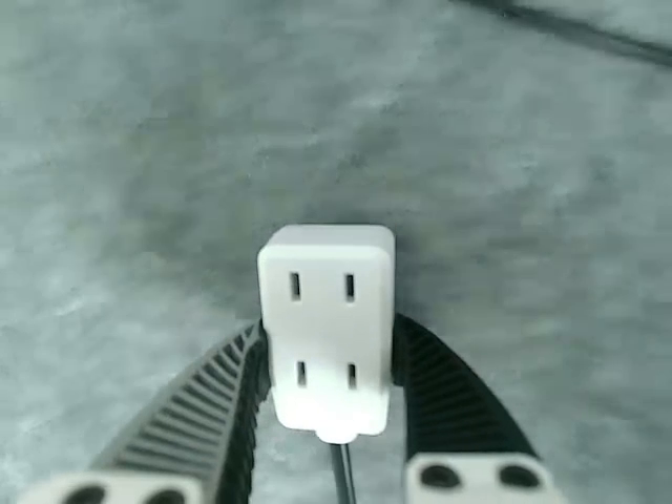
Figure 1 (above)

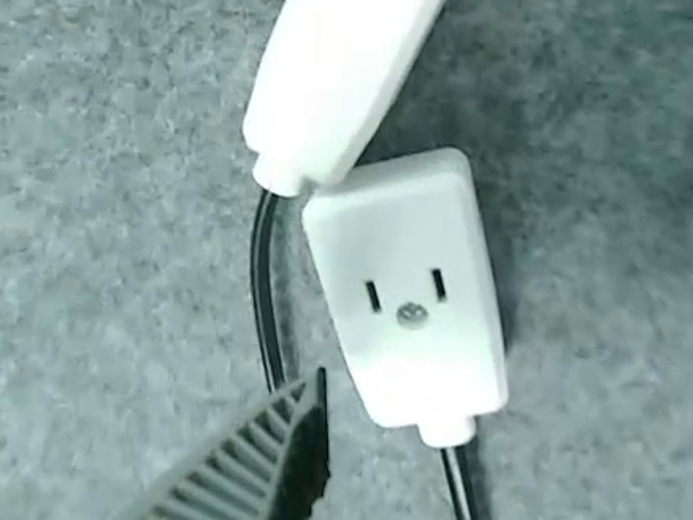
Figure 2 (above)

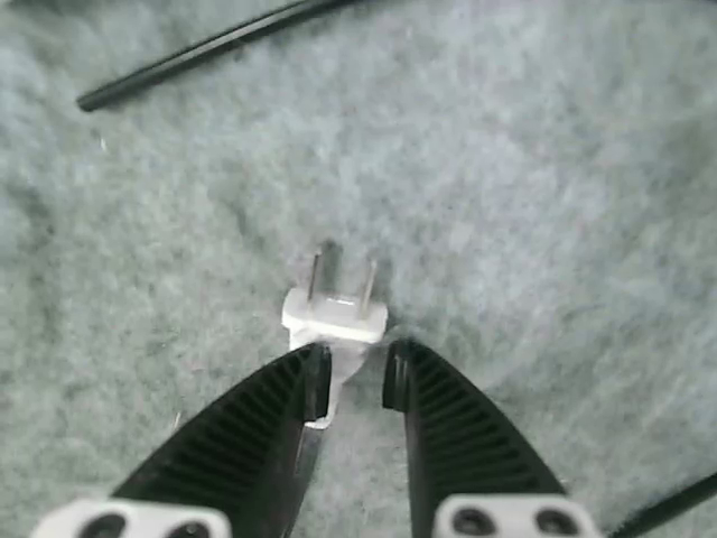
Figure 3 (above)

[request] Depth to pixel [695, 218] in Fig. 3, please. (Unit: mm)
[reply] 111 mm
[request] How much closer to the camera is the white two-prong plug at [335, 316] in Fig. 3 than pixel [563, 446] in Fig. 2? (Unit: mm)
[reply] 33 mm
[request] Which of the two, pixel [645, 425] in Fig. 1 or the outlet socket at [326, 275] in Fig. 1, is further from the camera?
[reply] pixel [645, 425] in Fig. 1
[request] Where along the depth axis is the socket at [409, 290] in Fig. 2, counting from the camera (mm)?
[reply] 125 mm
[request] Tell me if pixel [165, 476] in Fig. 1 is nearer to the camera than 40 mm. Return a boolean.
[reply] false
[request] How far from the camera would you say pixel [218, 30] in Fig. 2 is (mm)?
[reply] 140 mm
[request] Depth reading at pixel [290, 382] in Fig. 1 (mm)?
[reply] 115 mm
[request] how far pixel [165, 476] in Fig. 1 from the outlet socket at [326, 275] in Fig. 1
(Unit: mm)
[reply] 49 mm
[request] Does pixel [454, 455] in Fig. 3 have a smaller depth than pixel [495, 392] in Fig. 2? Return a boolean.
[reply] true
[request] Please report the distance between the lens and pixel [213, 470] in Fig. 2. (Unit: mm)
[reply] 99 mm
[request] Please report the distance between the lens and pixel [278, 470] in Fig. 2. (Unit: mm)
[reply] 99 mm
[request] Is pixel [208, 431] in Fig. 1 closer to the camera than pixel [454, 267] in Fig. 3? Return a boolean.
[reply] true
